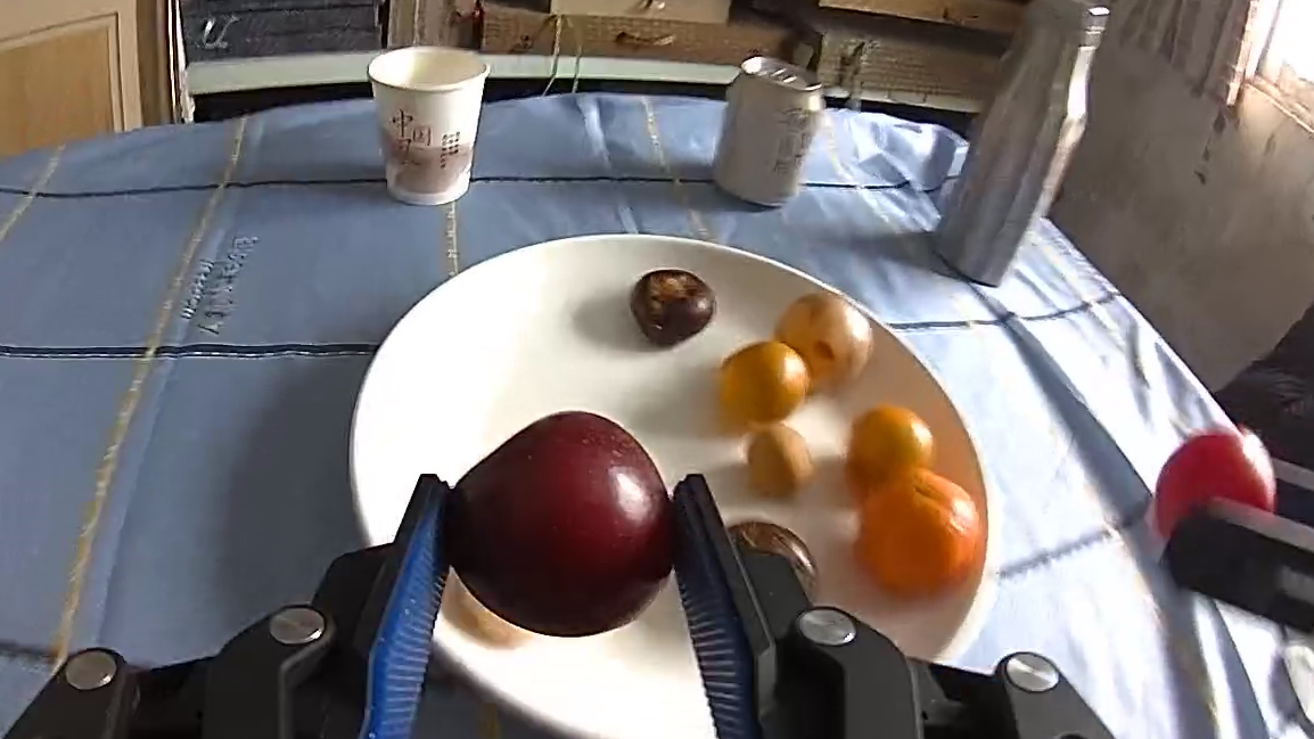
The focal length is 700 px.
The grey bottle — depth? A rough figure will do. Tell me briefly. 373 millimetres from the camera.
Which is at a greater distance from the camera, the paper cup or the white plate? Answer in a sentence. My answer is the paper cup.
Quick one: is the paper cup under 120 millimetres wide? Yes
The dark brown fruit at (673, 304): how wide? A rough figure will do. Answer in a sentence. I'd estimate 39 millimetres.
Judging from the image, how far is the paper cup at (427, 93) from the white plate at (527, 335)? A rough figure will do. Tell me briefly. Close to 154 millimetres.
